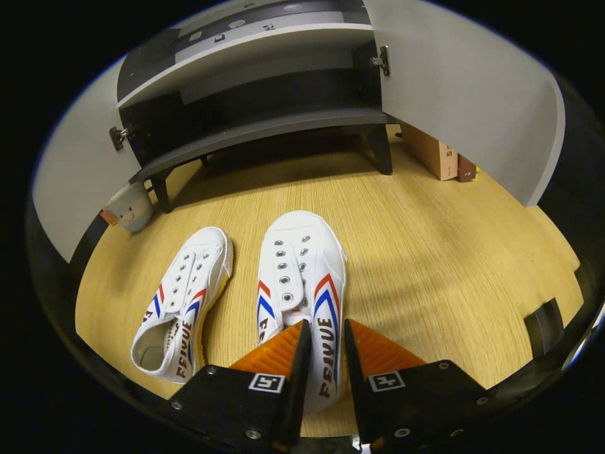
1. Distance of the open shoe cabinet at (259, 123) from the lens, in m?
About 0.253 metres.
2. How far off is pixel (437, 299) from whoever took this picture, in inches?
About 5.3 inches.
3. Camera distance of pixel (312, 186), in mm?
About 290 millimetres.
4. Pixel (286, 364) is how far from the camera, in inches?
About 3.1 inches.
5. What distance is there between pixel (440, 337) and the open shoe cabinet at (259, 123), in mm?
About 350 millimetres.
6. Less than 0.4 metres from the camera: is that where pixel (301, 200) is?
Yes.
